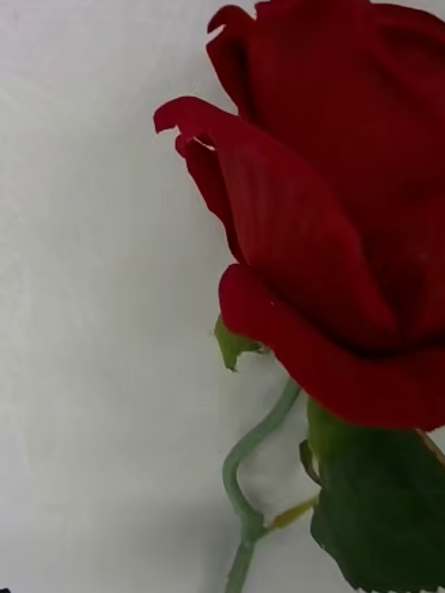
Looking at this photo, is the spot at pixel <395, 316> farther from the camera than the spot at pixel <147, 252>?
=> No
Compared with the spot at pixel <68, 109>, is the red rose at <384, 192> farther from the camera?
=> No
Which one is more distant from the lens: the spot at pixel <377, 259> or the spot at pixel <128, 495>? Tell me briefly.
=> The spot at pixel <128, 495> is further.
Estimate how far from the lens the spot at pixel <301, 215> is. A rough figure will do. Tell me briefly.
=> I'd say 8 centimetres.
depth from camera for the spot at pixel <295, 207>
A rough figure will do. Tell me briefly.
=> I'd say 8 centimetres.
